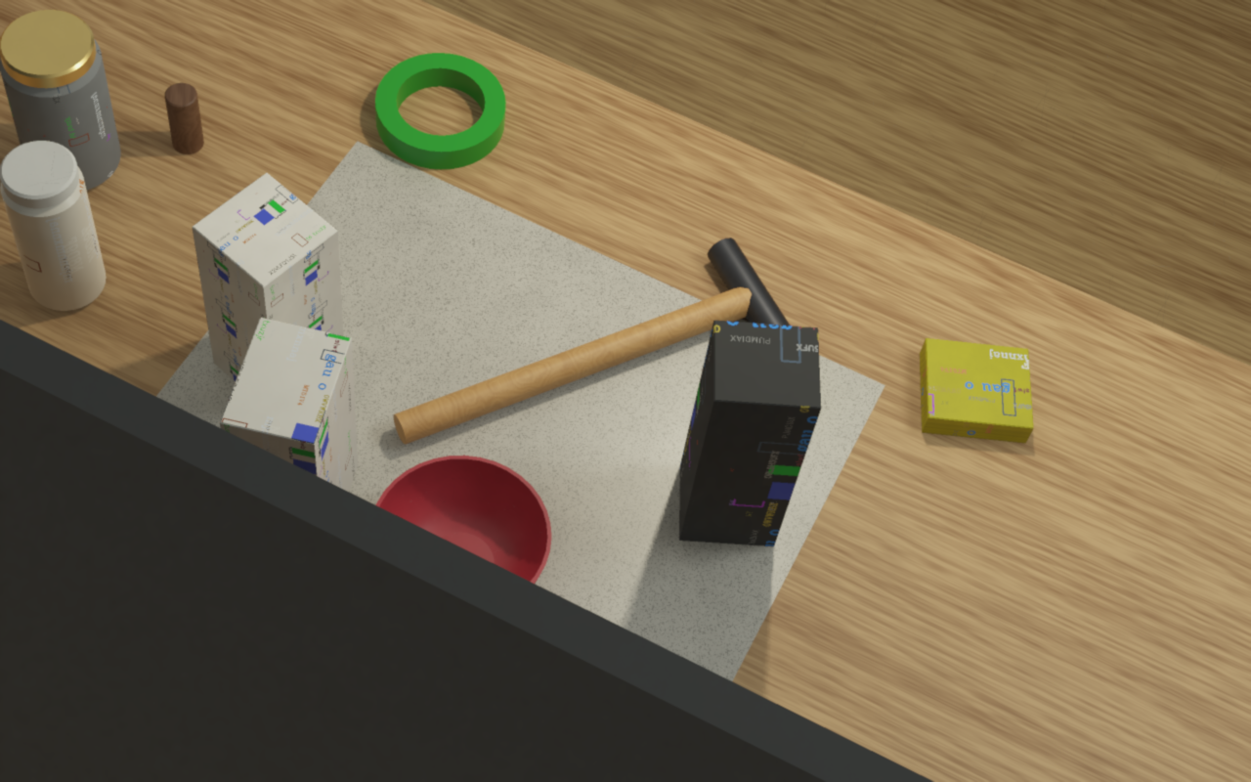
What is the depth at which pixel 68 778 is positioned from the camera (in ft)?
4.082

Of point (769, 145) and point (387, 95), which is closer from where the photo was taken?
point (387, 95)

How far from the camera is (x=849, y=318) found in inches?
61.84

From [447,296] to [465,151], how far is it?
5.49 inches

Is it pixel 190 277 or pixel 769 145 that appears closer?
pixel 190 277

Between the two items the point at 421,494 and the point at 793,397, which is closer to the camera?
the point at 793,397

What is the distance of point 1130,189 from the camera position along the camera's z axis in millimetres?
2514

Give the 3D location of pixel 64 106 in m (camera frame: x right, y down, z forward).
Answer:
(-0.437, -0.222, 1.472)

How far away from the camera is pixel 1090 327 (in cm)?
158.9

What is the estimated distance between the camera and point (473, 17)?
2.570 m

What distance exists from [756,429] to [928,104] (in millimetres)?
1364

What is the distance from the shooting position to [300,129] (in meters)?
1.624

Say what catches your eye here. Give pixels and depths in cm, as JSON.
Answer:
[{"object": "jar", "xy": [52, 225], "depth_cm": 140.5}, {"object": "box", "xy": [749, 432], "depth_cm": 130.7}]

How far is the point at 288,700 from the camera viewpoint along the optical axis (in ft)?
3.040

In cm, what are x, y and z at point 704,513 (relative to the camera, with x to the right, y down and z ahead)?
(5.8, 9.1, 140.5)

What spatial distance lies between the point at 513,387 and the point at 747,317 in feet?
0.685

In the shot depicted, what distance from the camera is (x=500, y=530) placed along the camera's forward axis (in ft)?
4.666

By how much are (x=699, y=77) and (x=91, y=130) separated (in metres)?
1.184
